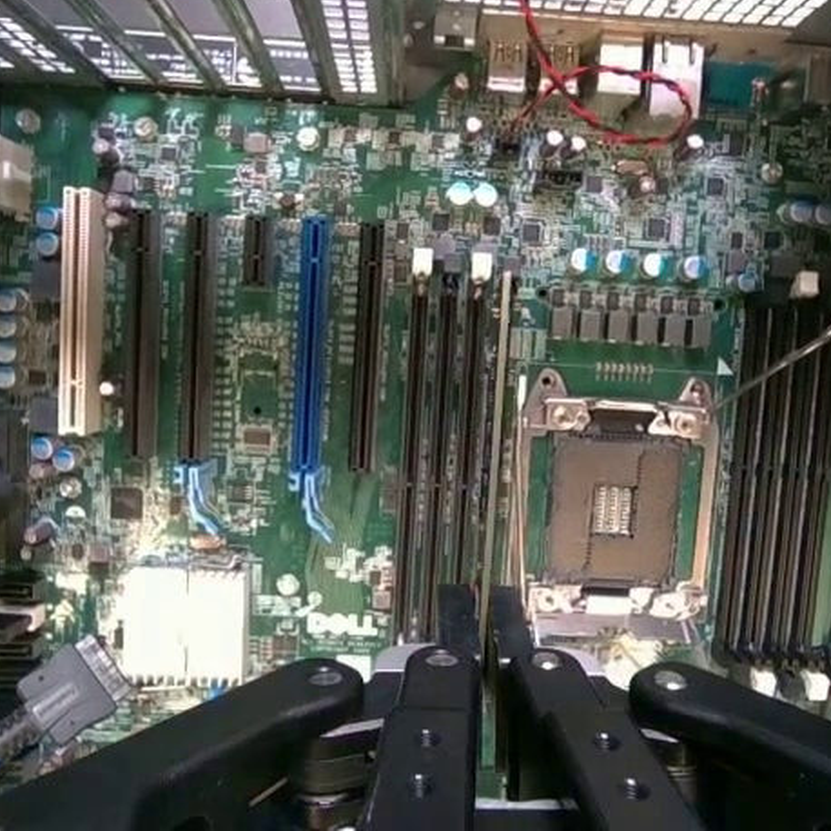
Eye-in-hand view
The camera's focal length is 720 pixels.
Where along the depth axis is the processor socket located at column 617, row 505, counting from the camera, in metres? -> 0.269 m
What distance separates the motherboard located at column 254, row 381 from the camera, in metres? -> 0.263 m
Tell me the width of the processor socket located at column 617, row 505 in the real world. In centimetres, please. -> 4.8 cm
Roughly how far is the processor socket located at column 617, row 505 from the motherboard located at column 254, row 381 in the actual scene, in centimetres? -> 14.3 cm
